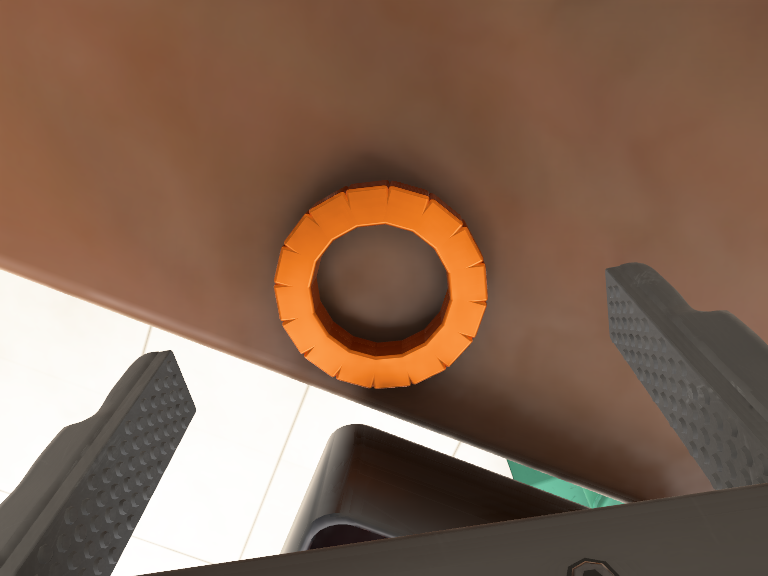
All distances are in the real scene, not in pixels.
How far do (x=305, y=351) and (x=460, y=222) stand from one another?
6.2 centimetres

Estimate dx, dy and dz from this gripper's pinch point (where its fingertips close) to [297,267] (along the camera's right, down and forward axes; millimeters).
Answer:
(-27, -20, 21)

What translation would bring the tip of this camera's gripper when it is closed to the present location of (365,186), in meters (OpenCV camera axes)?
(-0.006, -0.043, 0.015)

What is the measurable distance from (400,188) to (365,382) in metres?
0.061

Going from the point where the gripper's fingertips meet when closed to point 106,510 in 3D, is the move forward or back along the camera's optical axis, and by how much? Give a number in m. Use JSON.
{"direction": "back", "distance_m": 0.038}

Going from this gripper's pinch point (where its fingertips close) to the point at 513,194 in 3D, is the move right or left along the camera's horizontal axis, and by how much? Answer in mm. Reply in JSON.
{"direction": "right", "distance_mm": 38}

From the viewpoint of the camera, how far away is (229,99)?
171 mm

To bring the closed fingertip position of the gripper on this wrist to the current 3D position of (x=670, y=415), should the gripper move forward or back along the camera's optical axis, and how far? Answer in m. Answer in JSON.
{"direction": "back", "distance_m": 0.038}

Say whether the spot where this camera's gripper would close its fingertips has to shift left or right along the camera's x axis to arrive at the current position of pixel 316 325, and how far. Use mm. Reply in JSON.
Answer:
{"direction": "left", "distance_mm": 22}

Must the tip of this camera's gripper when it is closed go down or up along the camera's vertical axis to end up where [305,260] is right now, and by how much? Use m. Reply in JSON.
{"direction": "up", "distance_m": 0.022}

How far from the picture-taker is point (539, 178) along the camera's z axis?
174 millimetres

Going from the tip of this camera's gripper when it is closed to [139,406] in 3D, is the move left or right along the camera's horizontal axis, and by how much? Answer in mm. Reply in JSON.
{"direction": "left", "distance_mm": 57}

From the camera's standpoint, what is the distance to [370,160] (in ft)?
0.572

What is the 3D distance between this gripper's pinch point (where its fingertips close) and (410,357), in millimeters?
30

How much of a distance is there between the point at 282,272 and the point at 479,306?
0.059 metres

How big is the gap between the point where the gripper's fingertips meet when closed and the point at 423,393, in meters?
0.052

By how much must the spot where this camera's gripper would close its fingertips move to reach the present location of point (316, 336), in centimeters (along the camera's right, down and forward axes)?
(-2.2, 0.1, 2.8)

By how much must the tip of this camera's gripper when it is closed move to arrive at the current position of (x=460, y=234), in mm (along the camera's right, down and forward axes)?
(21, -30, 16)

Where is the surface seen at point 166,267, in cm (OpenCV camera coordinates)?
(-7.0, -0.7, 18.8)

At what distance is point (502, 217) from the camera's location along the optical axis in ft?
0.583
